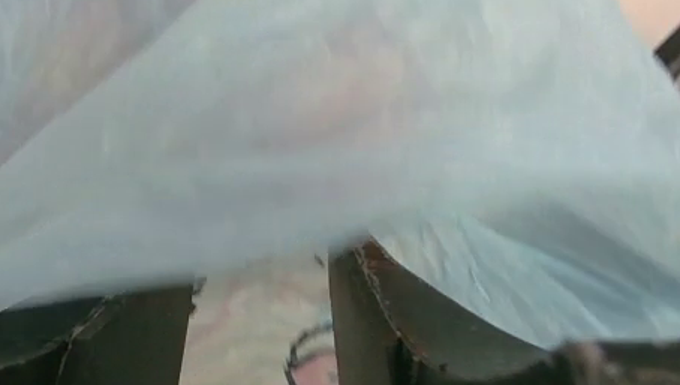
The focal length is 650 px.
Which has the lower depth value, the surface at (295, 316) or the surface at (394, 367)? the surface at (394, 367)
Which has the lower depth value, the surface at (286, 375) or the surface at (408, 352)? the surface at (408, 352)
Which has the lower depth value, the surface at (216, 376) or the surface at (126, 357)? the surface at (126, 357)
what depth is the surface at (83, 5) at 241 mm
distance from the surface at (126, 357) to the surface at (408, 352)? 39 mm
